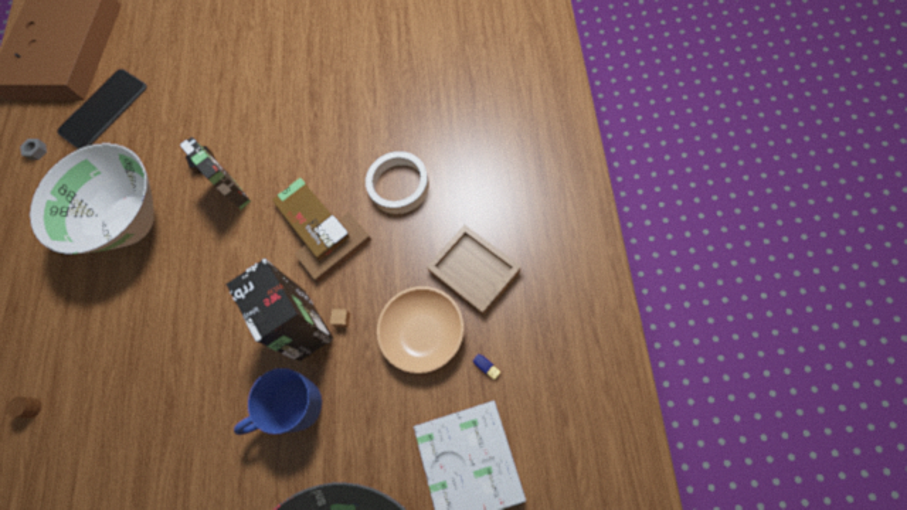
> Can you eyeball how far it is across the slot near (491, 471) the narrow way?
0.7 inches
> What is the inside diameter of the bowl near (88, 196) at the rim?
6.8 inches
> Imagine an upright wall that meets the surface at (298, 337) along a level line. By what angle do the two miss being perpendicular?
90°
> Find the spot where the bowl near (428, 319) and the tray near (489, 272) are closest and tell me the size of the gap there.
0.6 inches
